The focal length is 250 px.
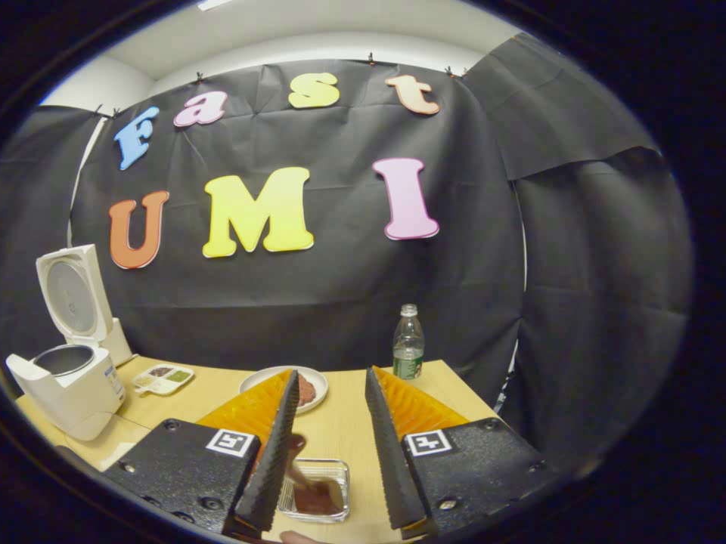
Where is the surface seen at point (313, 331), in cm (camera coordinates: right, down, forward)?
(-14.7, 20.4, 70.2)

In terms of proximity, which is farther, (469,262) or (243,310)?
(469,262)

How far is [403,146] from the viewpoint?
2.406 ft

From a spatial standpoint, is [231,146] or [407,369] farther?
[231,146]

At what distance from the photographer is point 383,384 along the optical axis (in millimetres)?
119

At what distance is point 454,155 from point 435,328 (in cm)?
69.7

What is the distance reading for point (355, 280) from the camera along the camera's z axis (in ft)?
2.348

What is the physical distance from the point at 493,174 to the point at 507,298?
1.725 ft

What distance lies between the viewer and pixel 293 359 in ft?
2.277

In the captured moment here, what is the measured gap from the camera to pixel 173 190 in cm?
60.4

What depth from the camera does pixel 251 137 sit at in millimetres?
669

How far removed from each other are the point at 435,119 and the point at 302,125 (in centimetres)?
51.3

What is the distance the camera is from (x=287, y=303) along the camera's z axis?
68.7 cm

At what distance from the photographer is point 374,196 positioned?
72.5 cm

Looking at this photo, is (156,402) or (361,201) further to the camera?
(361,201)

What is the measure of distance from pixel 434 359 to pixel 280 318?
21.38 inches

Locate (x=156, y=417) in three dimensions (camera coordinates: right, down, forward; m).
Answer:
(-0.410, 0.347, 0.265)
